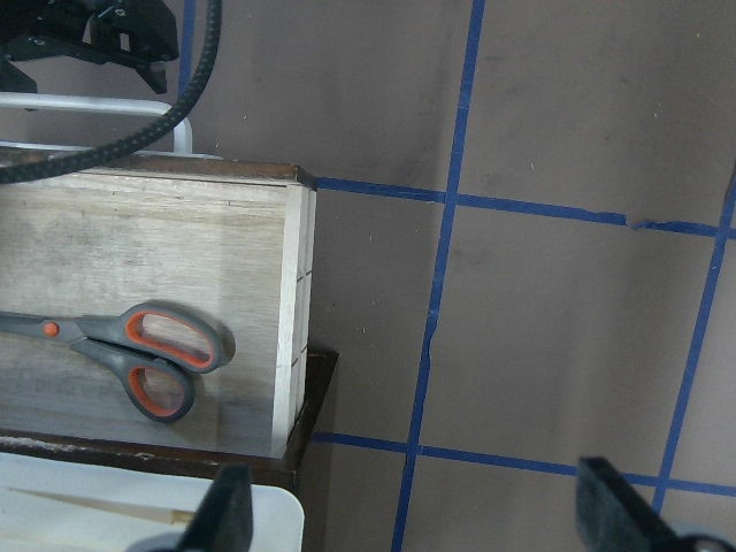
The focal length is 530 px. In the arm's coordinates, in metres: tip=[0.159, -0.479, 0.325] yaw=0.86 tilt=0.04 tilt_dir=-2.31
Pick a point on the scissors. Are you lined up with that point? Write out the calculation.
Scissors: at (156, 344)
Spot straight below the gripper: (401, 303)
Gap right in the image ≈ -0.168 m
Gap up in the image ≈ -0.005 m
Image right, in the arm's axes = (cos(yaw), sin(yaw)) = (cos(0.86), sin(0.86)) = (0.652, 0.758)
Image up, in the arm's axes = (-sin(yaw), cos(yaw)) = (-0.758, 0.652)
Move = gap right × image right + gap up × image up = -0.168 × (0.652, 0.758) + (-0.005) × (-0.758, 0.652) = (-0.106, -0.131) m
Target = tip + move = (0.159, -0.479) + (-0.106, -0.131) = (0.053, -0.610) m
Length of the move = √((-0.106)² + (-0.131)²) = 0.169 m
Lined up (within 0.02 m)? 0.169 ≥ 0.02, so no
